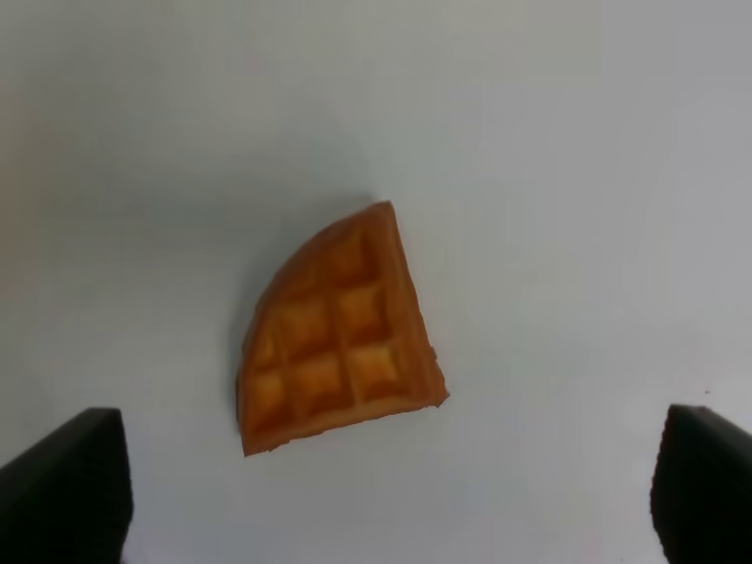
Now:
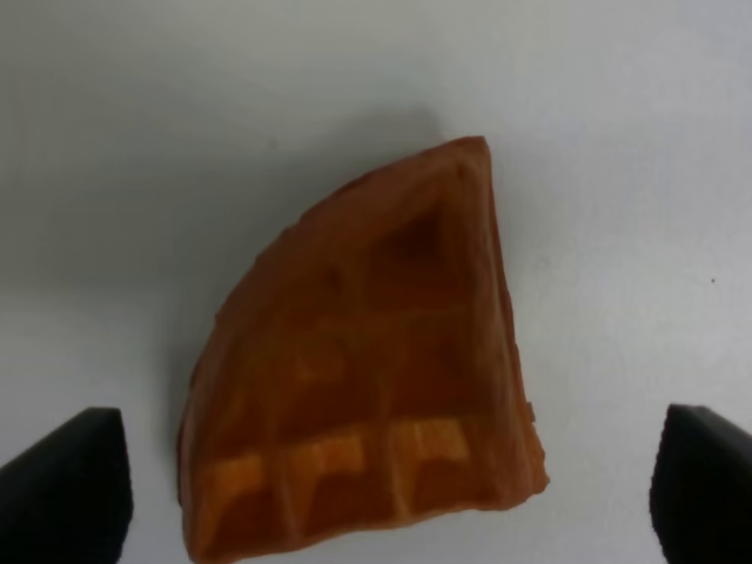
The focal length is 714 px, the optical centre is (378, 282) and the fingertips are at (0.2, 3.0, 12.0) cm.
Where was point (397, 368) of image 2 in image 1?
[349, 320]
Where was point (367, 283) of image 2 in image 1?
[329, 274]
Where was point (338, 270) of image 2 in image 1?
[313, 268]
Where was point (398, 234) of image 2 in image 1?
[344, 249]
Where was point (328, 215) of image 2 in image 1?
[308, 243]
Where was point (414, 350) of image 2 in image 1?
[357, 309]
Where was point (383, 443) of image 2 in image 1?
[345, 362]
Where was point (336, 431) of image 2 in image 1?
[319, 356]
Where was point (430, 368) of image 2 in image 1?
[367, 319]
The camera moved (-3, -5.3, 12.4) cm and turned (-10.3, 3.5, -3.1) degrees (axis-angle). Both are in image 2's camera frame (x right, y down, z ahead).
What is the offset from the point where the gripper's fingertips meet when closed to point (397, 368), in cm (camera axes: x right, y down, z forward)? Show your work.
Same point in image 1: (349, 320)
Lens distortion: small
With the camera's turn undone = (349, 320) rotated by (10.3, -3.5, 3.1) degrees = (306, 188)
Parallax in y = 188 - 368 = -180 px
Pixels from centre = 188 - 282 = -94 px
Depth = (focal length * move down - pixels from centre * move ahead) / parallax = (714 * (-5.3) - (-94) * 12.4) / (-180) = (-3784.2 - (-1165.6)) / (-180) = -2618.6 / (-180) = 14.5 cm
Right of the camera = (x - centre x) * depth / focal length = (397 - 378) * 14.5 / 714 = 0.4 cm
Down from the camera = (y - centre y) * depth / focal length = (368 - 282) * 14.5 / 714 = 1.7 cm
Offset = (right, down, depth) - fingertips = (0.4, 1.7, 14.5) - (0.2, 3.0, 12.0) = (0.2, -1.3, 2.5) cm
If I closed now, would that point be between the fingertips? no
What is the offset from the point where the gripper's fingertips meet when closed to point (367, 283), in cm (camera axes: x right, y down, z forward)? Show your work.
Same point in image 1: (329, 274)
Lens distortion: small
With the camera's turn undone = (329, 274) rotated by (10.3, -3.5, 3.1) degrees = (288, 140)
Parallax in y = 140 - 283 = -143 px
Pixels from centre = 140 - 282 = -142 px
Depth = (focal length * move down - pixels from centre * move ahead) / parallax = (714 * (-5.3) - (-142) * 12.4) / (-143) = (-3784.2 - (-1760.8)) / (-143) = -2023.4 / (-143) = 14.1 cm
Right of the camera = (x - centre x) * depth / focal length = (367 - 378) * 14.1 / 714 = -0.2 cm
Down from the camera = (y - centre y) * depth / focal length = (283 - 282) * 14.1 / 714 = 0.0 cm
Offset = (right, down, depth) - fingertips = (-0.2, 0.0, 14.1) - (0.2, 3.0, 12.0) = (-0.4, -3.0, 2.1) cm
If I closed now, would that point be between the fingertips? no
